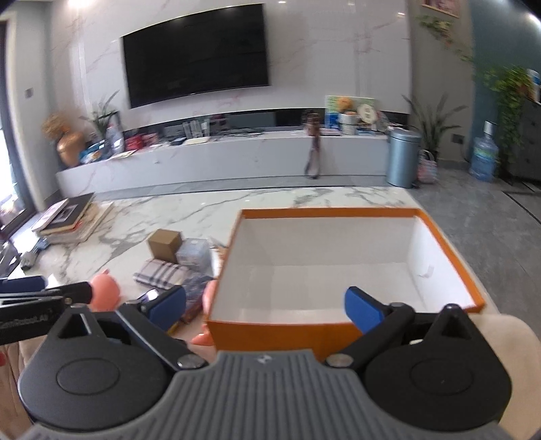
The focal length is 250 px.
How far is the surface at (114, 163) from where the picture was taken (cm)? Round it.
Its depth is about 189 cm.

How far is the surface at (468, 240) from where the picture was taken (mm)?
The camera is 1074 mm from the surface at (468, 240).

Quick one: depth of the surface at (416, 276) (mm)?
It's about 359 mm away.

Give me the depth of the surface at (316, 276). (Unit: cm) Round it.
42 cm.

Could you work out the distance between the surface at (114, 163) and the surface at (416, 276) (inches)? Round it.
Estimated: 90 in.

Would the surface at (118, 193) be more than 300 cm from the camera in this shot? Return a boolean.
False

